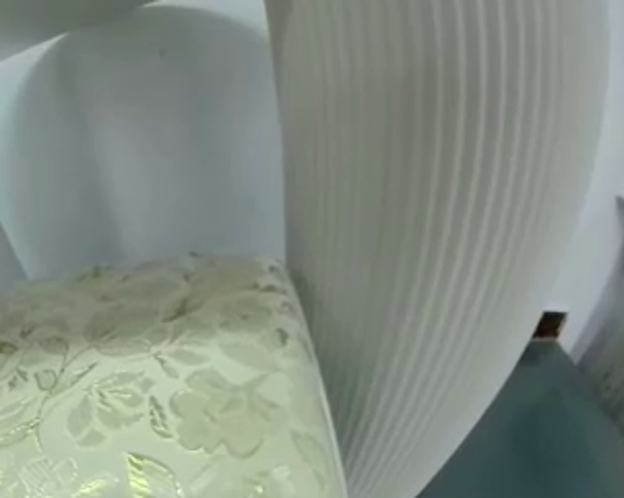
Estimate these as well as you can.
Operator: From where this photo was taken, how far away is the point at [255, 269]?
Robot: Roughly 0.198 meters
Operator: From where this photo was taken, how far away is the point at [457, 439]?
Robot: Roughly 0.346 meters
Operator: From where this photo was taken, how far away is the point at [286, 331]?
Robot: Roughly 0.152 meters
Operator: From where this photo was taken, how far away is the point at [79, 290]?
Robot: Roughly 0.154 meters
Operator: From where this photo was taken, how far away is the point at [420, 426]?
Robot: Roughly 0.298 meters
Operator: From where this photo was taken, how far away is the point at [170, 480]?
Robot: Roughly 0.079 meters
